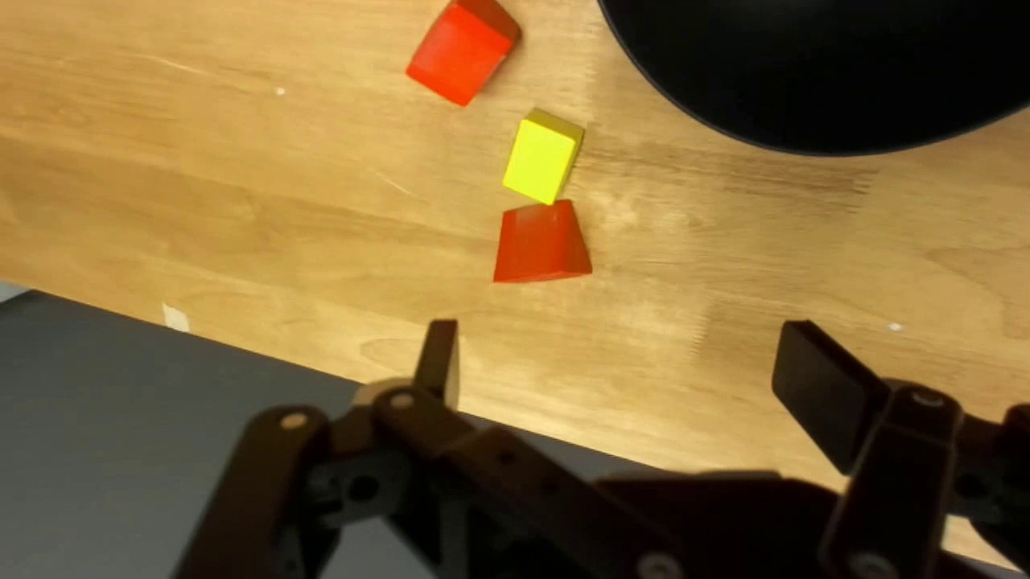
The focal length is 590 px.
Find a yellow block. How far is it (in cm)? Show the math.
Position in the image: (541, 160)
Opposite edges: (526, 196), (556, 116)
Apparent size = sqrt((556 - 526)^2 + (196 - 116)^2) = 85 px
Physical size ≈ 4.1 cm
Depth = focal length * physical size / apparent size = 590 * 4.1 / 85 = 28.5 cm
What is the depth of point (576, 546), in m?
0.071
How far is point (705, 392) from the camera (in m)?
0.349
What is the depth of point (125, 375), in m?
0.837
